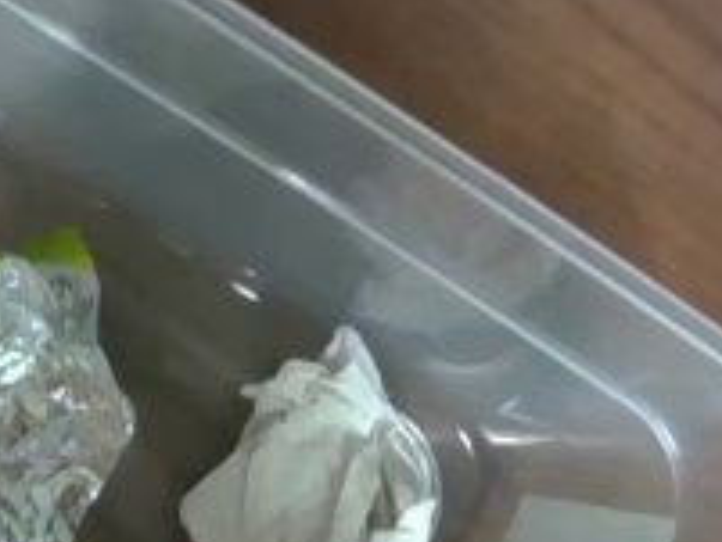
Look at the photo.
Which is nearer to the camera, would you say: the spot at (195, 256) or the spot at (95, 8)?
Of the spot at (195, 256) and the spot at (95, 8), the camera is closer to the spot at (95, 8).
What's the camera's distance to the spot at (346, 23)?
The z-distance from the camera to the spot at (346, 23) is 29.2 cm.
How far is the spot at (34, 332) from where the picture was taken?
In this image, the depth of the spot at (34, 332) is roughly 22.4 cm.
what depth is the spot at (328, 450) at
In camera coordinates, the spot at (328, 450) has a depth of 24.7 cm.
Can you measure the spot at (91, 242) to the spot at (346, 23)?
The estimated distance from the spot at (346, 23) to the spot at (91, 242) is 8.4 cm.
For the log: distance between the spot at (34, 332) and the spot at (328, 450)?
The 3D distance between the spot at (34, 332) and the spot at (328, 450) comes to 6.7 cm.
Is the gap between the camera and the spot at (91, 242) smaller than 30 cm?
Yes
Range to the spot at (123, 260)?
The z-distance from the camera to the spot at (123, 260) is 25.9 cm.
